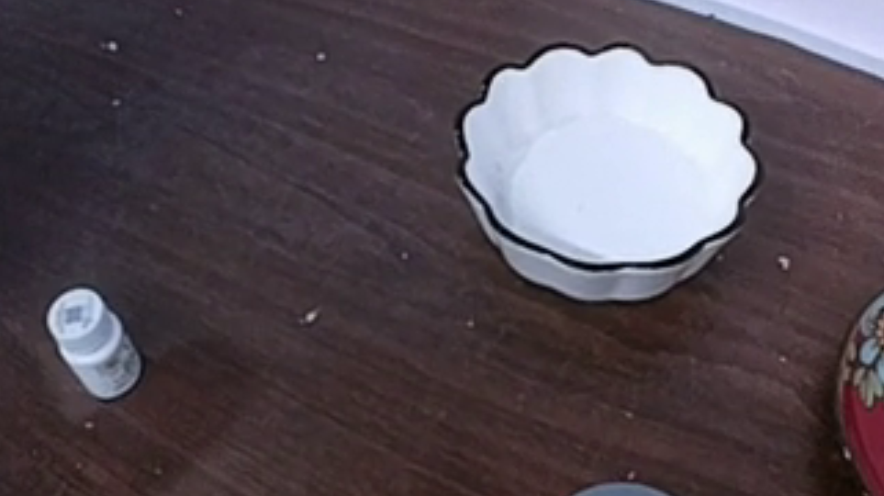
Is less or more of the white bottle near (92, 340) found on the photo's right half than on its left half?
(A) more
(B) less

(B)

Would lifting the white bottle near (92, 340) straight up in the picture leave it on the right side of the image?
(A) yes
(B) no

(B)

